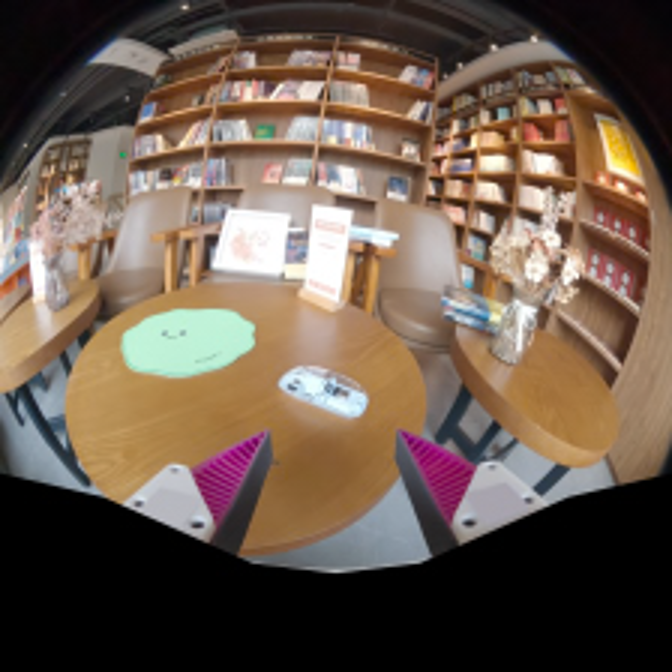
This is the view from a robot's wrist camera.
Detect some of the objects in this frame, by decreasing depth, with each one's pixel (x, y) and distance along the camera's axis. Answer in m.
- book stack: [496, 160]; 1.897 m
- book stack: [343, 178]; 1.737 m
- book stack: [298, 172]; 1.693 m
- book stack: [217, 172]; 1.626 m
- book stack: [343, 133]; 1.532 m
- book stack: [223, 130]; 1.399 m
- brown leather chair: [412, 283]; 1.197 m
- white framed picture: [250, 241]; 1.034 m
- brown leather chair: [133, 274]; 0.912 m
- book stack: [463, 307]; 0.626 m
- glass vase: [514, 337]; 0.453 m
- green placemat: [178, 343]; 0.378 m

